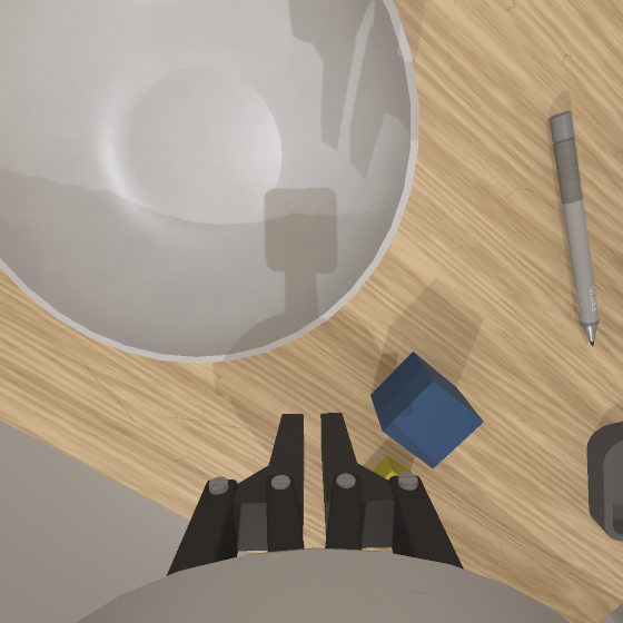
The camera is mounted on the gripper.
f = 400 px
Query: What's the depth to the bowl at (201,165)?
Result: 19.0 cm, roughly.
Query: please estimate depth for the point at (483,233)
Result: Close to 20.7 cm.
Query: how far away is the point at (362,136) from the camera in this shot
Result: Estimated at 17.3 cm.
Query: If I'm looking through this camera, how far away is the point at (603,471)?
Result: I'd estimate 23.8 cm.
Query: Now find how far the pen at (574,220) is from the cube at (424,411).
Result: Straight line: 12.1 cm.
Query: What's the 3D distance the point at (621,10) to the point at (483,233)?
Result: It comes to 11.1 cm.
